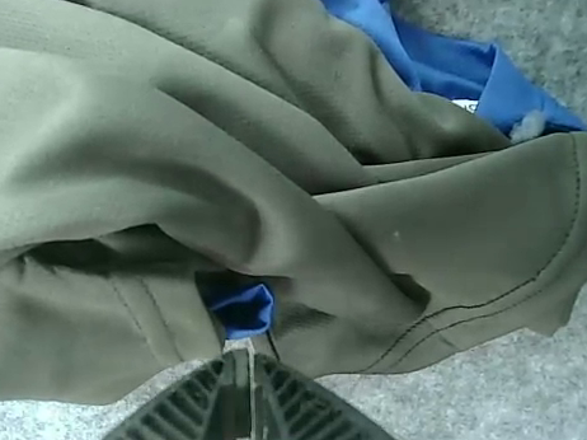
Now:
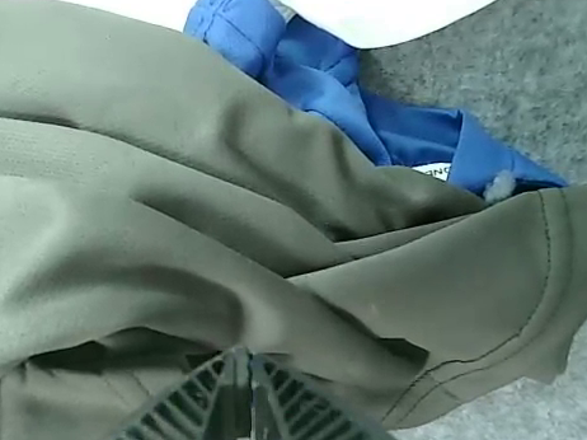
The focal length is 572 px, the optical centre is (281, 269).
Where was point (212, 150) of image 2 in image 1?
[241, 47]
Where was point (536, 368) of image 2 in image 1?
[539, 319]
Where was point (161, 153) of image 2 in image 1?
[185, 44]
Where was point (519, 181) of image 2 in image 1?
[547, 123]
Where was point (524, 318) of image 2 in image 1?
[543, 262]
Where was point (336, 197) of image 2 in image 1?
[365, 116]
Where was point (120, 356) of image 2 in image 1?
[128, 262]
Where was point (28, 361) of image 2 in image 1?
[28, 255]
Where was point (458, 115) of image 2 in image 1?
[490, 49]
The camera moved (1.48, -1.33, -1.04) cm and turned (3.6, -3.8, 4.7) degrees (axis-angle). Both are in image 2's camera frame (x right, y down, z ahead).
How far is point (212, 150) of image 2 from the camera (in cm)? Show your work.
Match in image 1: (241, 47)
Lens distortion: small
Without the rotation = (241, 47) rotated by (-3.6, 3.8, -4.7) degrees = (263, 90)
Parallax in y = 90 − 150 = -60 px
Pixels from centre = 90 − 269 = -179 px
Depth = (focal length × move down − pixels from centre × move ahead) / parallax = (572 × (-1.33) − (-179) × (-1.04)) / (-60) = (-760.76 − 186.16) / (-60) = -946.92 / (-60) = 15.8 cm
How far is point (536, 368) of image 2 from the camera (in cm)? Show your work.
Match in image 1: (539, 319)
Lens distortion: small
Without the rotation = (539, 319) rotated by (-3.6, 3.8, -4.7) degrees = (593, 334)
Parallax in x = 593 − 536 = 57 px
Pixels from centre = 593 − 281 = 312 px
Depth = (focal length × move right − pixels from centre × move ahead) / parallax = (572 × 1.48 − 312 × (-1.04)) / 57 = (846.56 − (-324.48)) / 57 = 1171.04 / 57 = 20.5 cm
